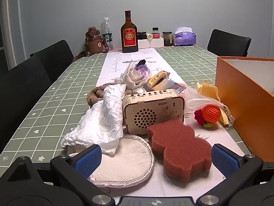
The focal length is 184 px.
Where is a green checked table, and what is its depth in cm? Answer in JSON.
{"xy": [57, 95], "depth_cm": 54.9}
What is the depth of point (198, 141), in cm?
28.7
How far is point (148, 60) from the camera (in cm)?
87.7
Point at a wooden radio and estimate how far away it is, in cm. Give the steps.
Location: (154, 111)
Endpoints: (123, 117), (184, 106)
Apparent size = sqrt((184 - 123)^2 + (117 - 106)^2) = 62 px
Real size ≈ 11.8 cm
Distance = focal length * real size / apparent size = 184 * 11.8 / 62 = 35.0 cm
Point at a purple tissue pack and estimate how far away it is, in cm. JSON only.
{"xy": [185, 38], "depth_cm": 117.7}
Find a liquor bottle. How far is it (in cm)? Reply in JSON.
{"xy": [129, 34], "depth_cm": 102.6}
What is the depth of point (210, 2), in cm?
117.8
